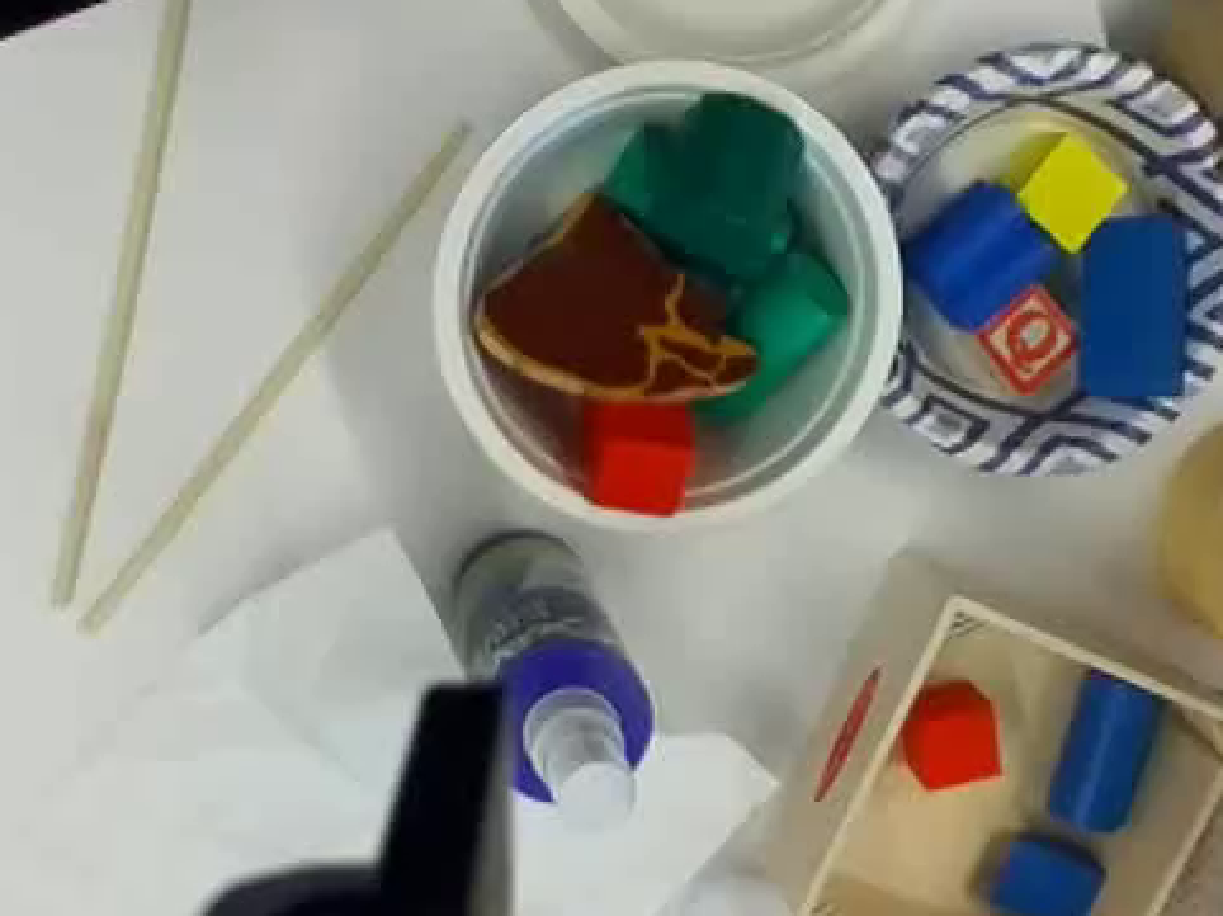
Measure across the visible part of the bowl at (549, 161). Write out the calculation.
Actual size ≈ 15.5 cm
Edges: (435, 295), (902, 295)
Size in the image = 902 − 435 = 467 px
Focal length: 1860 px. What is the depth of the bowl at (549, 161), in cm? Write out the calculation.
Distance = focal length × actual size ÷ size in the image = 1860 × 15.5 ÷ 467 = 61.7 cm
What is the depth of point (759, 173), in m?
0.608
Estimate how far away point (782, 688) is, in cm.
72.0
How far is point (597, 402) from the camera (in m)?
0.618
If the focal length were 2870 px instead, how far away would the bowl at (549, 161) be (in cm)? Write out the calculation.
Distance = focal length × actual size ÷ size in the image = 2870 × 15.5 ÷ 467 = 95.3 cm
